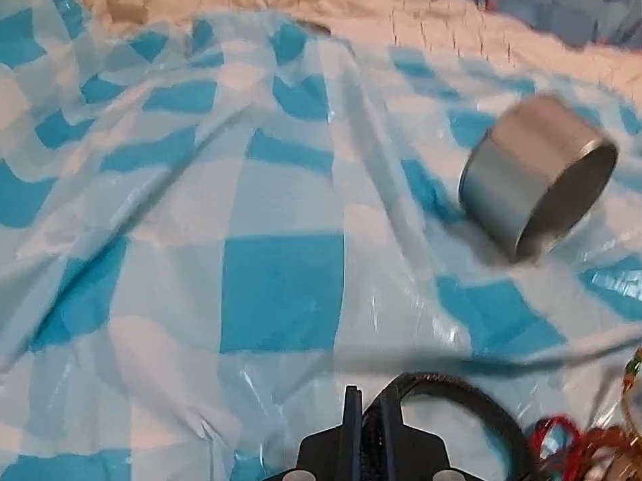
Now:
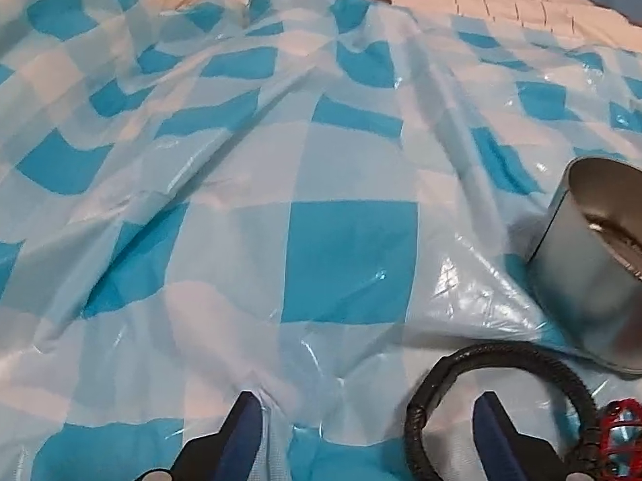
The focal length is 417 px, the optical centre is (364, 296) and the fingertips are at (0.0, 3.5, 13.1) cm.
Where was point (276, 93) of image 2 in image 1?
[213, 129]
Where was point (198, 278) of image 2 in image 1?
[140, 312]
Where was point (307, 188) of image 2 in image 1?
[240, 224]
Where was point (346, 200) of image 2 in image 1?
[278, 235]
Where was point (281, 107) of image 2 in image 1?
[218, 143]
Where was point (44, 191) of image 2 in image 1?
out of view
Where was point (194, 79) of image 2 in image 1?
[137, 113]
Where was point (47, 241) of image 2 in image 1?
out of view
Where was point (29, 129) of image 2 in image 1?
out of view
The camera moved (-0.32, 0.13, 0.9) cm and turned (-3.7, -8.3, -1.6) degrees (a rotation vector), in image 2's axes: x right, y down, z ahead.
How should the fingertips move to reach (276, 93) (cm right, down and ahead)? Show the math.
Match in image 1: (213, 129)
Lens distortion: too large to triangulate
Depth by eye ≈ 21.0 cm
Right of the camera ≈ -4.9 cm
Down from the camera ≈ -11.3 cm
Offset = (right, down, depth) − fingertips = (-4.9, -11.3, 21.0) − (0.0, 3.5, 13.1) = (-4.9, -14.8, 7.9) cm
Between the fingers? no
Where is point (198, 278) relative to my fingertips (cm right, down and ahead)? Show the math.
Match in image 1: (140, 312)
Lens distortion: too large to triangulate
Depth by eye ≈ 15.8 cm
Right of the camera ≈ -6.7 cm
Down from the camera ≈ -0.7 cm
Offset = (right, down, depth) − fingertips = (-6.7, -0.7, 15.8) − (0.0, 3.5, 13.1) = (-6.7, -4.2, 2.7) cm
Between the fingers? no
